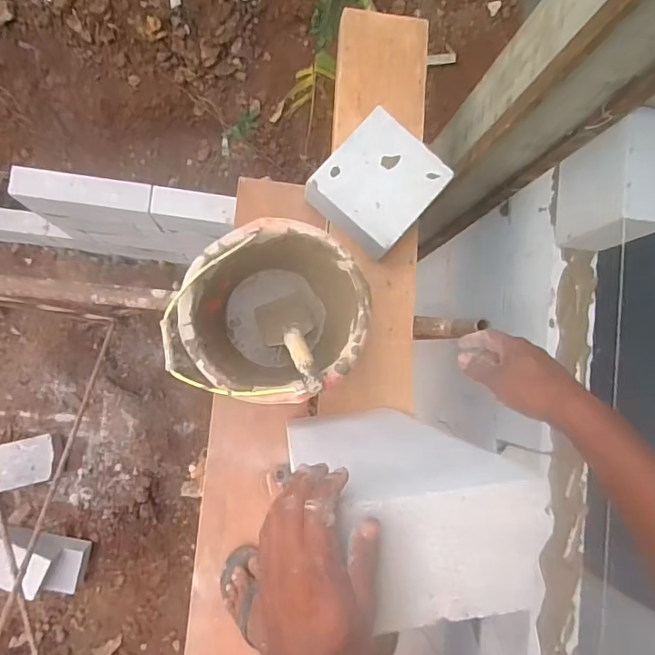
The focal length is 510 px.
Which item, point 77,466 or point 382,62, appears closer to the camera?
point 382,62

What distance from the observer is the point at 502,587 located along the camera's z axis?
0.40 metres

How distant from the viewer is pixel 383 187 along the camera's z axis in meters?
0.96

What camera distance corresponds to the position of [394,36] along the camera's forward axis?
111.1 centimetres

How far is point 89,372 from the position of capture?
8.870 feet

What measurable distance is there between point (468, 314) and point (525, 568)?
3.869 feet

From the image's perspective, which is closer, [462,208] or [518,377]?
[518,377]

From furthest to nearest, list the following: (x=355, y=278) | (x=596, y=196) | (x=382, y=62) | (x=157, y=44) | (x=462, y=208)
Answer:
(x=157, y=44) → (x=462, y=208) → (x=382, y=62) → (x=596, y=196) → (x=355, y=278)

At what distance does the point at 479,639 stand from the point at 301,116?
2.50 m

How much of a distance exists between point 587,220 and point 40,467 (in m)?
2.58

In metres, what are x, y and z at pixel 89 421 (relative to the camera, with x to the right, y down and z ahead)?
(-1.194, 0.470, 2.565)

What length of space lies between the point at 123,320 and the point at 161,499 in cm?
96.5

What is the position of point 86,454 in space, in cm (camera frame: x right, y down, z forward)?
(-121.5, 64.1, 257.2)

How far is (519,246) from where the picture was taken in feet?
4.06

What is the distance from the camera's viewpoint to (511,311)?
4.085ft

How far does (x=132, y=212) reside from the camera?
6.598ft

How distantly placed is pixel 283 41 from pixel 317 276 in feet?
7.04

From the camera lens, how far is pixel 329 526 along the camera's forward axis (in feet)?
1.16

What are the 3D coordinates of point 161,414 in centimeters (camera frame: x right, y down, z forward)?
(-85.4, 44.9, 263.3)

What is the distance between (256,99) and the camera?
2.71 meters

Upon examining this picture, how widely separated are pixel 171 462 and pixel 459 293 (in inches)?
73.04

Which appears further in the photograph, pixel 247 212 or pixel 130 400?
pixel 130 400

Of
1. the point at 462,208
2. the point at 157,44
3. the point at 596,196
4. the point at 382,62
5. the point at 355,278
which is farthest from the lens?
the point at 157,44
